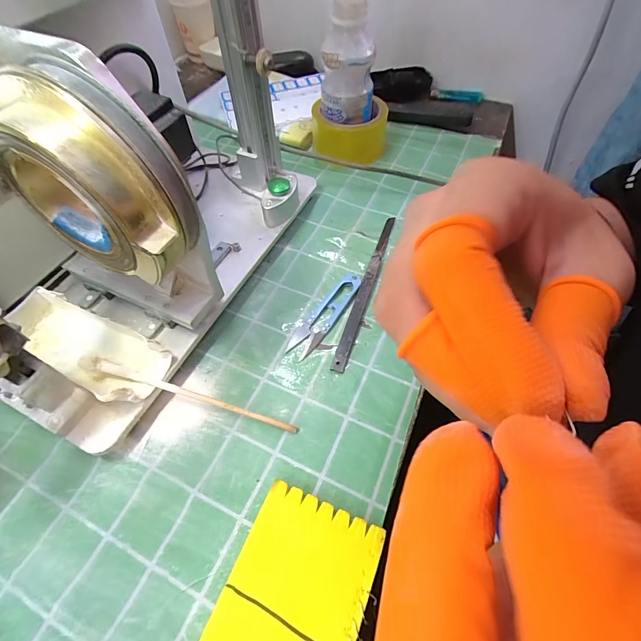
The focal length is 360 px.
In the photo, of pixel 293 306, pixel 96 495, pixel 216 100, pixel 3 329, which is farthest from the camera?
pixel 216 100

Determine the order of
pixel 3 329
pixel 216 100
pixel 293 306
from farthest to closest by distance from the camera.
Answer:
pixel 216 100
pixel 293 306
pixel 3 329

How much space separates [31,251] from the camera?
0.31m

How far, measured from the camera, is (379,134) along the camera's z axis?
0.44 metres

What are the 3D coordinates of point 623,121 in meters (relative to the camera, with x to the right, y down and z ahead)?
(0.371, -0.245, 0.437)

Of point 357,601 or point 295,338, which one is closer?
point 357,601

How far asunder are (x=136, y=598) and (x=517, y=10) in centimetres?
72.7

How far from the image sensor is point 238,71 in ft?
1.02

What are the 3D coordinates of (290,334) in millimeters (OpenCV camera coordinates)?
(-27, 13, 325)

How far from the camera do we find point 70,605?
21.8 cm

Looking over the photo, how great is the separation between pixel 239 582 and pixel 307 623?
0.149 ft

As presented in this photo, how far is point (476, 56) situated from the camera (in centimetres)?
53.2

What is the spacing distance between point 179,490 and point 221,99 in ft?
1.73

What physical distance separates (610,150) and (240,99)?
45.4cm

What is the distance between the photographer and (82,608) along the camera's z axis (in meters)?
0.22

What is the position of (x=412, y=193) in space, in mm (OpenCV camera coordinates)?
(113, -155, 435)

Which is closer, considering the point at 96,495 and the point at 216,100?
the point at 96,495

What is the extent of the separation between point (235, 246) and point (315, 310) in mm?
104

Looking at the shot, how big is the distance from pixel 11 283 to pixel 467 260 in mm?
370

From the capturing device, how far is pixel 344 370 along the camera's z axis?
30.3cm

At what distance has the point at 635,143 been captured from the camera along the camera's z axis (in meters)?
0.41

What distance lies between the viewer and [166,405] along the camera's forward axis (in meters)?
0.29
